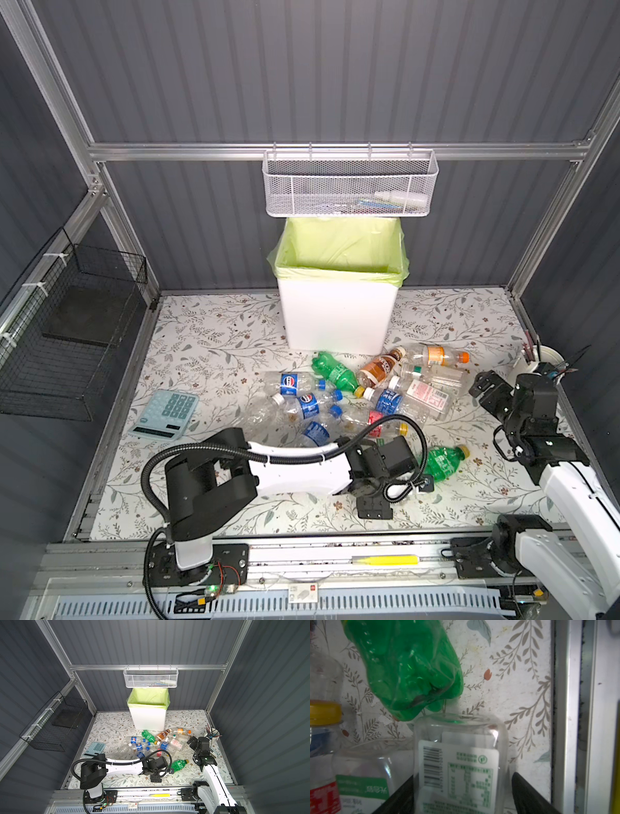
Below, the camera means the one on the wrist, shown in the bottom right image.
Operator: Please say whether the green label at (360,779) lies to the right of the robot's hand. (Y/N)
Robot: N
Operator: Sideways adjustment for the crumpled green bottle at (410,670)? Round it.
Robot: About 1 in to the left, I think.
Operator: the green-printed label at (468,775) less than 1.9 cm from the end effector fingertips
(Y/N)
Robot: N
